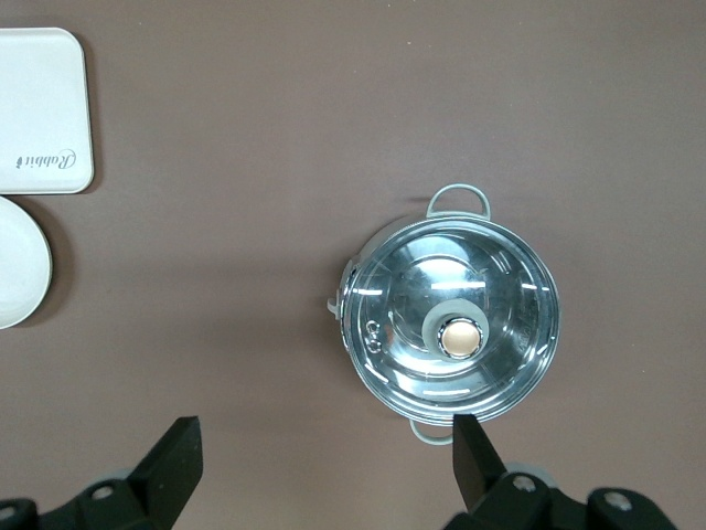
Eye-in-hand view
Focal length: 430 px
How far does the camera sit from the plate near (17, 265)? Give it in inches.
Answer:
Approximately 24.1 inches
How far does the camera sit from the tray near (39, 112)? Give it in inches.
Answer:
Approximately 23.2 inches
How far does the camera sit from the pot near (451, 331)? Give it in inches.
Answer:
Approximately 17.0 inches
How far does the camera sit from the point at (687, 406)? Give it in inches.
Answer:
Approximately 24.1 inches
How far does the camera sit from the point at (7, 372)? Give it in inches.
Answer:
Approximately 25.3 inches
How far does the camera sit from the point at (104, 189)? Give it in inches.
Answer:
Approximately 23.7 inches
